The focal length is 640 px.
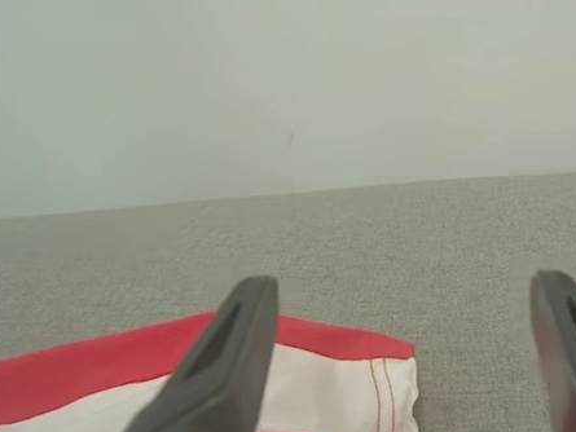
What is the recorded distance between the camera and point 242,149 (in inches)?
26.57

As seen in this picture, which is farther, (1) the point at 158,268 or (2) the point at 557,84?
(2) the point at 557,84

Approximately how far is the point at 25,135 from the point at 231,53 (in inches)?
9.09

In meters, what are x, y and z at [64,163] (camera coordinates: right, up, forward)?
(-0.223, 0.051, 0.718)

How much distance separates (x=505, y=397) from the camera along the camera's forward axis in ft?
0.79

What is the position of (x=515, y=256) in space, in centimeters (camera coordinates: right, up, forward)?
(12.4, -2.1, 33.4)

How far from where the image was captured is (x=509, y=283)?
1.019 feet

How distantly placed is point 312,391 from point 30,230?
33.6 cm

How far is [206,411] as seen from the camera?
0.277 feet

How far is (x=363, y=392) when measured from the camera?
229mm

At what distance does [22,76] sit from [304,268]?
0.44 m

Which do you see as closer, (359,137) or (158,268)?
(158,268)

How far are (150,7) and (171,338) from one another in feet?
1.50

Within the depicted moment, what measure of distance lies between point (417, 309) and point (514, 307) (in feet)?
0.16

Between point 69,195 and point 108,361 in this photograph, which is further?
point 69,195

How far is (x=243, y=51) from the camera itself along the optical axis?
0.64 metres

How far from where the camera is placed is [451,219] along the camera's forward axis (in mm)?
395

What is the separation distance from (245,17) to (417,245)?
0.34 meters

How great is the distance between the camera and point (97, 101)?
0.68m

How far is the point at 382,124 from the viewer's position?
2.086ft

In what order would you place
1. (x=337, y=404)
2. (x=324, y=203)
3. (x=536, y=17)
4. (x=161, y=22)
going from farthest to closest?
(x=161, y=22), (x=536, y=17), (x=324, y=203), (x=337, y=404)

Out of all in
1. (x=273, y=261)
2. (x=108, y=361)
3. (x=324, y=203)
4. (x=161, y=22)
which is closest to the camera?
(x=108, y=361)

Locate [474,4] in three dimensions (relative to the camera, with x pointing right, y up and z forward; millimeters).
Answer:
(169, 193, 575)
